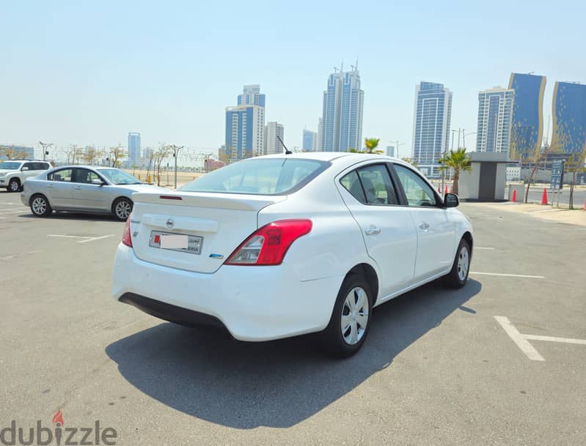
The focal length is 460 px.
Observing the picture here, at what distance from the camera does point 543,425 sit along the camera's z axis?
271 centimetres

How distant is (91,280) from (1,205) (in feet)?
46.3

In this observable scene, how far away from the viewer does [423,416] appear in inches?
109

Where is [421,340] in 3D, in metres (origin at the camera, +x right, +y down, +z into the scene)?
(1.15, 1.05, 4.11)

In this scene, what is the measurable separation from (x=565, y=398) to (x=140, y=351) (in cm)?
314

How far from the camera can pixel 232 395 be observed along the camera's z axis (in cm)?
299

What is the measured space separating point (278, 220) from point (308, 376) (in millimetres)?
1173

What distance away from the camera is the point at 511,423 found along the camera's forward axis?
2.73 metres

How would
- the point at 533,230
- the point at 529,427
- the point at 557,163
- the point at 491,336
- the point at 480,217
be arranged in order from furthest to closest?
the point at 557,163
the point at 480,217
the point at 533,230
the point at 491,336
the point at 529,427

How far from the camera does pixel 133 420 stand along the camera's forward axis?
2.67m

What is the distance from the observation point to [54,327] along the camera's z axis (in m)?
4.20

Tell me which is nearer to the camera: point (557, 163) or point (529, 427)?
point (529, 427)

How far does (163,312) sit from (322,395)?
49.7 inches

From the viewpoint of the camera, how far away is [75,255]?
7688 mm

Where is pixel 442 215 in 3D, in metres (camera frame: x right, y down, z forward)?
(1.72, -0.08, 5.26)

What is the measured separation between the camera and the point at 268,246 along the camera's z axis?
300cm

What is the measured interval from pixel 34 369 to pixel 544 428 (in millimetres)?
3399

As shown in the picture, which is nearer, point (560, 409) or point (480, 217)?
point (560, 409)

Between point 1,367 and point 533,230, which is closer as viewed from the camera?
point 1,367

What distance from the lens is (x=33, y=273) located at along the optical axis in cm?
633

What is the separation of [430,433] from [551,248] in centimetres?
893

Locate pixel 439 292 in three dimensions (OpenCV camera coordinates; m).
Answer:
(1.88, 0.89, 5.86)

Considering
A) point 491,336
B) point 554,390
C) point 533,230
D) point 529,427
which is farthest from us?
point 533,230
